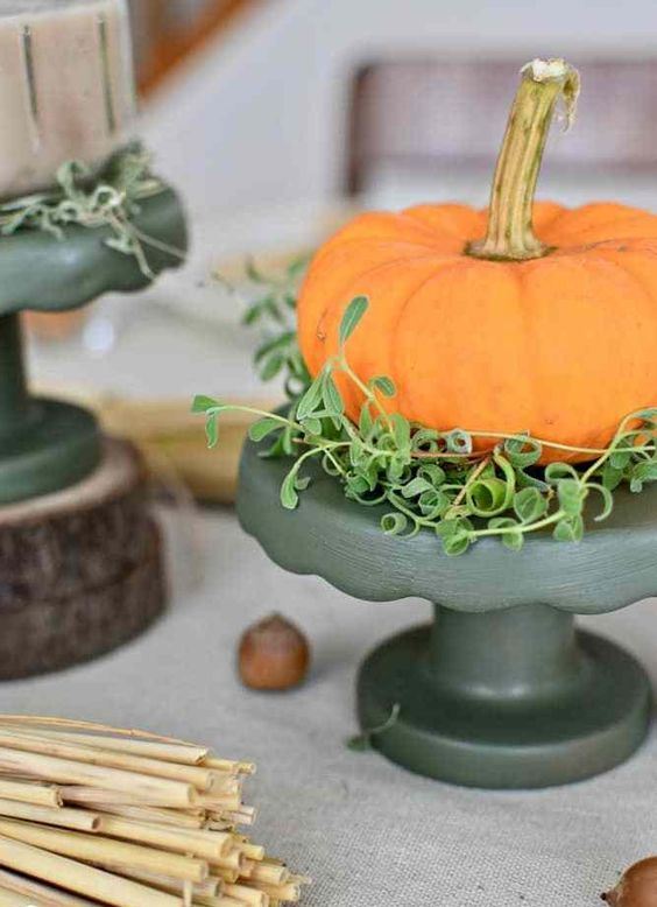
<question>Which is larger in absolute terms, the green pedestal stand base at (507, 721) or the pumpkin stem at (524, 160)?</question>
<answer>The green pedestal stand base</answer>
<question>For the acorn at (273, 655) and the pumpkin stem at (524, 160), which is farther from the camera?</question>
<answer>The acorn</answer>
<question>Teleop here, how wide is the acorn at (273, 655) so I can set the jaws, in m?</question>
<answer>0.018 meters</answer>
